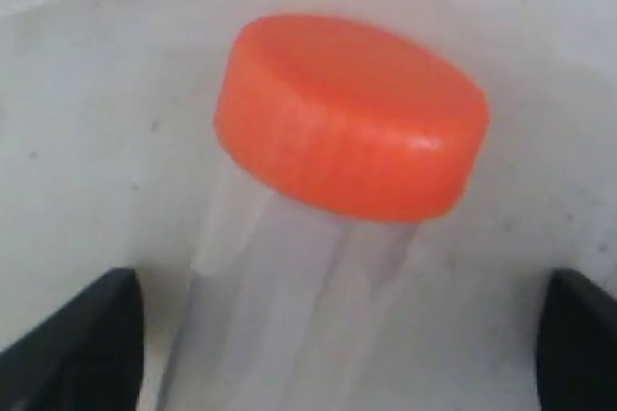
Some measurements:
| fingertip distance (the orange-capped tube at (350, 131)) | 4.7 cm |
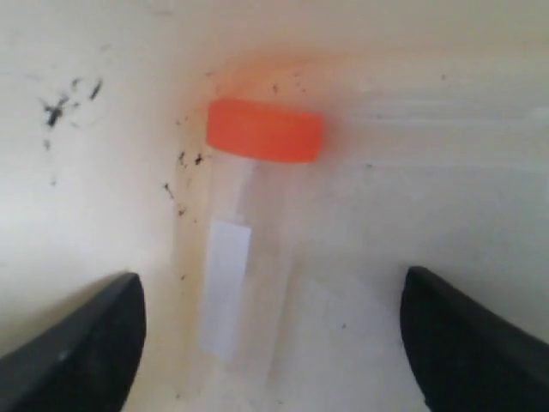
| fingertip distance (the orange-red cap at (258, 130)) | 4.8 cm |
